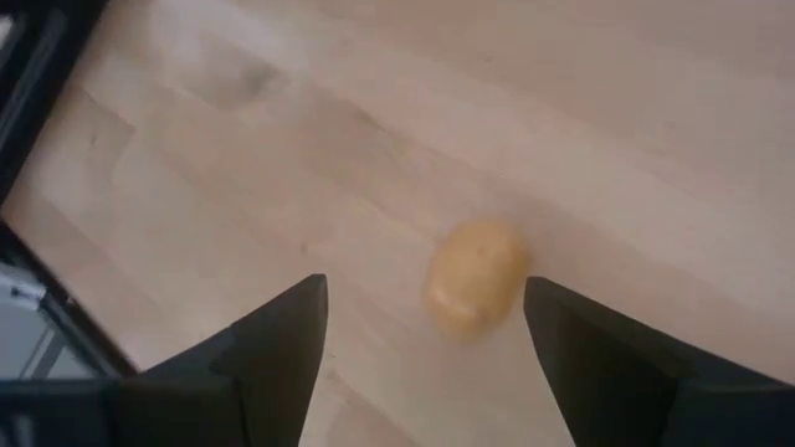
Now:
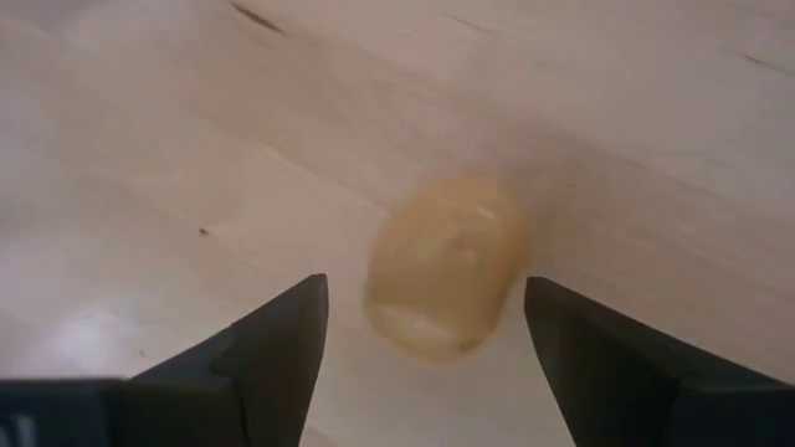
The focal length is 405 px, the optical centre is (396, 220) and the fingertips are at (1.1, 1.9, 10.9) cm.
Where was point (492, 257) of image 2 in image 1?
[501, 272]
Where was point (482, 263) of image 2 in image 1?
[494, 275]
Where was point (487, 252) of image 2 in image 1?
[498, 268]
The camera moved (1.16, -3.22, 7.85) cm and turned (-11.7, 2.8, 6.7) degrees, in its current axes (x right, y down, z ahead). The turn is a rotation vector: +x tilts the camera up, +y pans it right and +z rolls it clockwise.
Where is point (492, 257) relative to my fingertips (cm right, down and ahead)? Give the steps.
Same point in image 1: (501, 272)
Lens distortion: small
With the camera's turn undone = (501, 272) rotated by (11.7, -2.8, -6.7) degrees = (480, 178)
Disparity in y = 178 - 257 = -79 px
Pixels from centre = 178 - 220 = -42 px
Depth = (focal length * move down - pixels from centre * move ahead) / disparity = (405 * (-3.22) - (-42) * 7.85) / (-79) = (-1304.1 - (-329.7)) / (-79) = -974.4 / (-79) = 12.3 cm
Right of the camera = (x - centre x) * depth / focal length = (492 - 396) * 12.3 / 405 = 2.9 cm
Down from the camera = (y - centre y) * depth / focal length = (257 - 220) * 12.3 / 405 = 1.1 cm
From the fingertips = (right, down, depth) - fingertips = (2.9, 1.1, 12.3) - (1.1, 1.9, 10.9) = (1.8, -0.8, 1.4) cm
Between the fingers? no
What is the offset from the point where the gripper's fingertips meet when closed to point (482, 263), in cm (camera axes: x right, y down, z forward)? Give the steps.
Same point in image 1: (494, 275)
Lens distortion: small
With the camera's turn undone = (494, 275) rotated by (11.7, -2.8, -6.7) degrees = (474, 181)
Disparity in y = 181 - 263 = -82 px
Pixels from centre = 181 - 220 = -39 px
Depth = (focal length * move down - pixels from centre * move ahead) / disparity = (405 * (-3.22) - (-39) * 7.85) / (-82) = (-1304.1 - (-306.15)) / (-82) = -997.95 / (-82) = 12.2 cm
Right of the camera = (x - centre x) * depth / focal length = (482 - 396) * 12.2 / 405 = 2.6 cm
Down from the camera = (y - centre y) * depth / focal length = (263 - 220) * 12.2 / 405 = 1.3 cm
From the fingertips = (right, down, depth) - fingertips = (2.6, 1.3, 12.2) - (1.1, 1.9, 10.9) = (1.5, -0.6, 1.3) cm
Between the fingers? maybe
